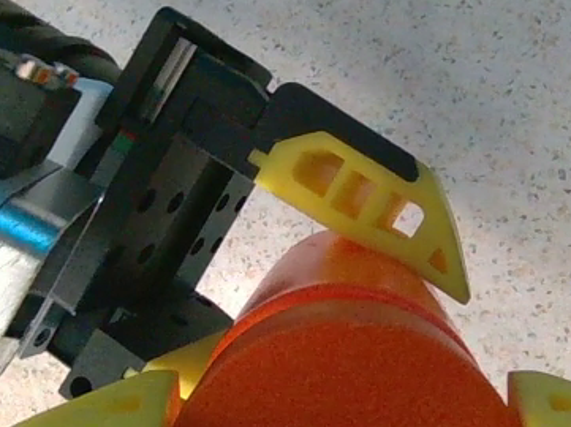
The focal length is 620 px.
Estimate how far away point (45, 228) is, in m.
0.09
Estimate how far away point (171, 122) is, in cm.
14.8
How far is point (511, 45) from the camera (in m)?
0.29
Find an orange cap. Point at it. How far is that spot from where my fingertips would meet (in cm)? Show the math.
Where the fingertips would meet: pixel (350, 407), depth ~ 9.3 cm
Orange cap: pixel (344, 424), depth ~ 7.5 cm
Ahead = object depth - fingertip depth = 7.5 - 9.3 = -1.8 cm
Right of the fingertips ~ -0.1 cm
Down from the fingertips ~ -0.4 cm
Distance = sqrt(ahead**2 + right**2 + down**2) = sqrt((-1.8)**2 + (-0.1)**2 + (-0.4)**2) = 1.8 cm
